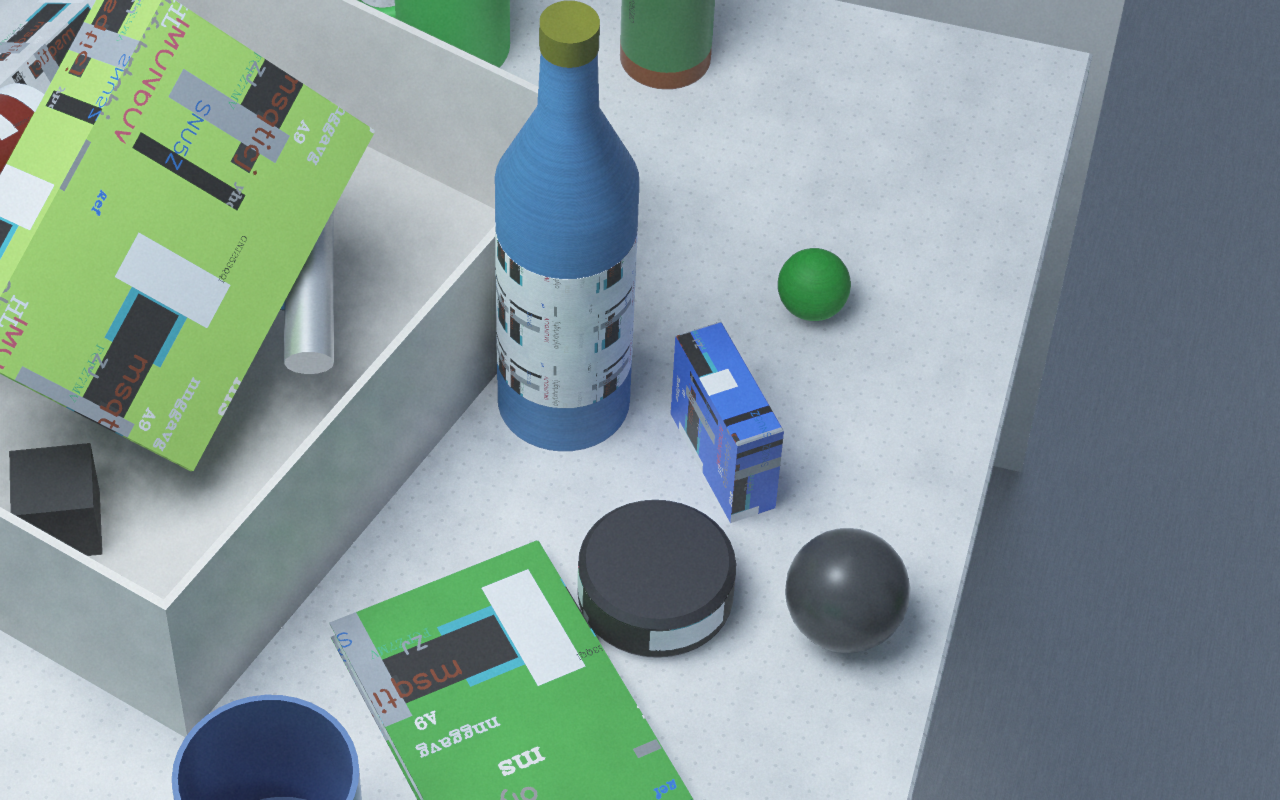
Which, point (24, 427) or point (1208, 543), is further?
point (1208, 543)

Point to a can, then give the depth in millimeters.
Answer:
[656, 578], 1579 millimeters

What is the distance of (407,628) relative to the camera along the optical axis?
1578mm

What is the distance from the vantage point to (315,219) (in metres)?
1.611

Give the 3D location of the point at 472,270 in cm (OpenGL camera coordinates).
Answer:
(-9.1, 7.0, -160.6)

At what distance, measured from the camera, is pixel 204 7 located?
180.3 centimetres

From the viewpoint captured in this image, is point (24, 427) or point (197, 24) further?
point (24, 427)

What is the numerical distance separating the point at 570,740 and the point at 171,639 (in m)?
0.215

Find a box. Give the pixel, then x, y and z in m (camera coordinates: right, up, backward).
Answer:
(726, 422), at (0.047, -0.012, -1.598)

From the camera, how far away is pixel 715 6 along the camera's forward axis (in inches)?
74.71

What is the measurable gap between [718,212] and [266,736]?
0.480 m

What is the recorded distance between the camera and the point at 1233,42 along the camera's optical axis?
2.891 m

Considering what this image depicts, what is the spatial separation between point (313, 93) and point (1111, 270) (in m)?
1.269

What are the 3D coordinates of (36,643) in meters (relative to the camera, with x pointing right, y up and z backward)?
(-0.321, -0.129, -1.573)

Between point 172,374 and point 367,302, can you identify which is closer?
point 172,374

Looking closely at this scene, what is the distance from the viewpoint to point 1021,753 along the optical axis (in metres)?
2.383

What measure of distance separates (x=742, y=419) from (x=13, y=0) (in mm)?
536

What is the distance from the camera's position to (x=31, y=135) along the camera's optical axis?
154.8cm

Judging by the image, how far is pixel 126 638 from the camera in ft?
4.935
